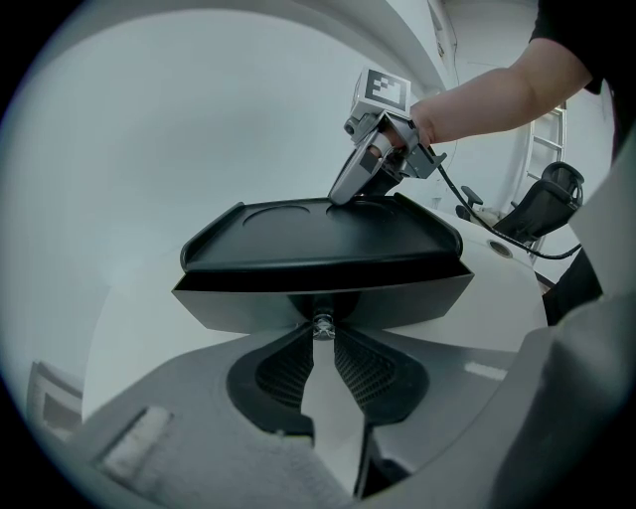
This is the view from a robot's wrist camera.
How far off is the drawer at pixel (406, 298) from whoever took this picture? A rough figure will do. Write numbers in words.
One hundred twelve millimetres.
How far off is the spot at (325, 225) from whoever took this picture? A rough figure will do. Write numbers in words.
One hundred fifty-seven millimetres.
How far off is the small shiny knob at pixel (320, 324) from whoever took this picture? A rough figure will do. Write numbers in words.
One hundred ten millimetres.
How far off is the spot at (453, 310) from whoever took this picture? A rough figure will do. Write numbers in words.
One hundred forty-one millimetres.
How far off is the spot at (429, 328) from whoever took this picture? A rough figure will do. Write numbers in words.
One hundred twenty-nine millimetres.
